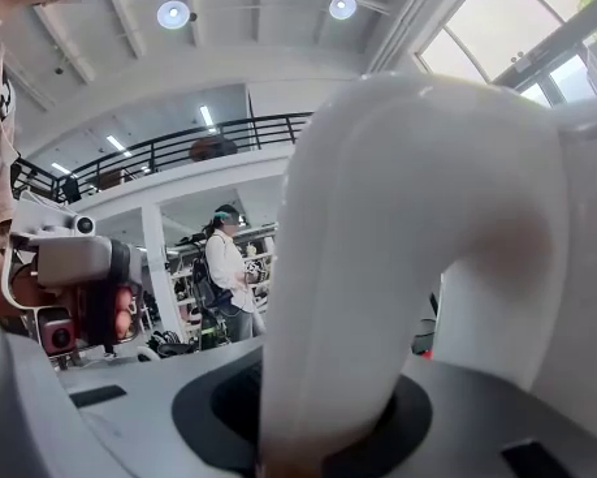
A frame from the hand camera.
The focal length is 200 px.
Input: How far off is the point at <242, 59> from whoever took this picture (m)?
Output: 3.001 m
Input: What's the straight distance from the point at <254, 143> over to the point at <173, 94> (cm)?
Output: 204.2 cm
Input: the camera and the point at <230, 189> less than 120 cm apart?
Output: Nope
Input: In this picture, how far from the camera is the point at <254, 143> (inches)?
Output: 119.9 in
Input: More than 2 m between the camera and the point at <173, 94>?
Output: Yep
